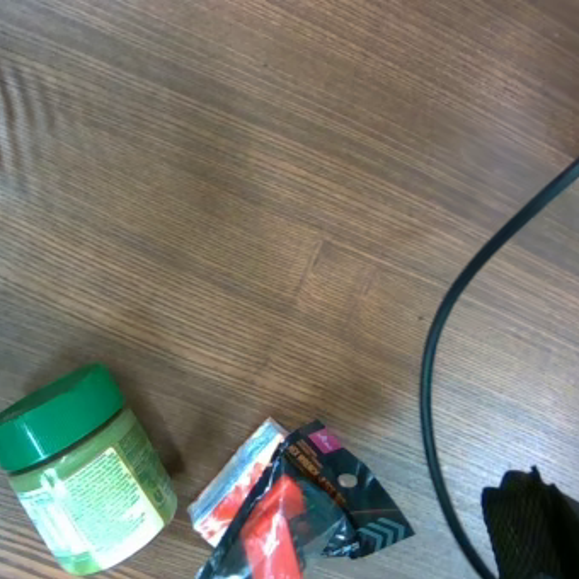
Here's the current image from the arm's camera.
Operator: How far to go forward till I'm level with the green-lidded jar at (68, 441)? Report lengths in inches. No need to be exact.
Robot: I'd say 5in.
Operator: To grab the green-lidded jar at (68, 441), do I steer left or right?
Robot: My answer: left.
